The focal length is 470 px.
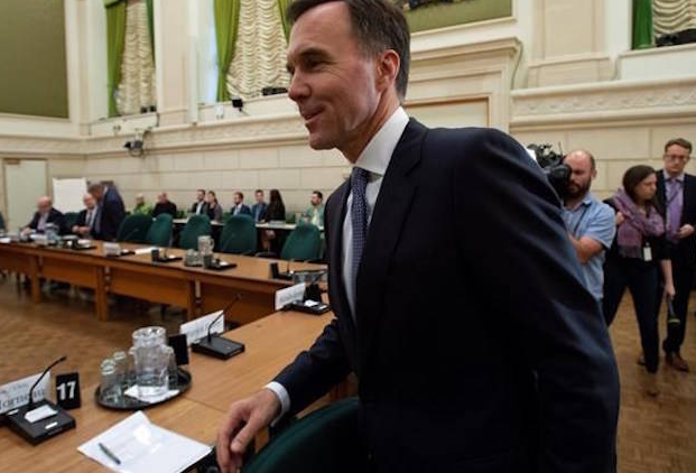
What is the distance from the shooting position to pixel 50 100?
1106 cm

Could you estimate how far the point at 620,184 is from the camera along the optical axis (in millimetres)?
5932

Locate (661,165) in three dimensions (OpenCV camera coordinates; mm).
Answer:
(3771, -856, 5715)

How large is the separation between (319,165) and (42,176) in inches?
278

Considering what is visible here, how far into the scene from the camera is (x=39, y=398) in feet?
4.45

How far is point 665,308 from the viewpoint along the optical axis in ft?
15.5

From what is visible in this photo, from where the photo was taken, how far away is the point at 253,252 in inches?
194

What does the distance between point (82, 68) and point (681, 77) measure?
476 inches

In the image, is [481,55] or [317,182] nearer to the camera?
[481,55]

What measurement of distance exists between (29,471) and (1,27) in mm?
12291

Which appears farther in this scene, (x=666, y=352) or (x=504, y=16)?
(x=504, y=16)

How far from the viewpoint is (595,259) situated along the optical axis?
2.41 m

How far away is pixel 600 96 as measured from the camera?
594 cm

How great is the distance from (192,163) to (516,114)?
254 inches

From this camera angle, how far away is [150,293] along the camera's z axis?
4.16 meters

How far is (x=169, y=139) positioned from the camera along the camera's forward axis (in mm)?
10019

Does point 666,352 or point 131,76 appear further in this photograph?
point 131,76

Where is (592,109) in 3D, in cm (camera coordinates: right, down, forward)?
(308, -160, 599)

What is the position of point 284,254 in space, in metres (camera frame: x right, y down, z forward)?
(-0.60, 0.17, 4.42)

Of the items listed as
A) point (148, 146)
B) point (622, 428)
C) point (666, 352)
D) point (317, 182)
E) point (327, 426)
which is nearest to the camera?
point (327, 426)

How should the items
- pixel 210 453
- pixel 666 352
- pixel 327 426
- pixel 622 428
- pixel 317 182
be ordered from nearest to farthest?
pixel 327 426 < pixel 210 453 < pixel 622 428 < pixel 666 352 < pixel 317 182

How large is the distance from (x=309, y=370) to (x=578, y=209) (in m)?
2.01

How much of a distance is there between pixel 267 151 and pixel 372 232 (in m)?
8.31
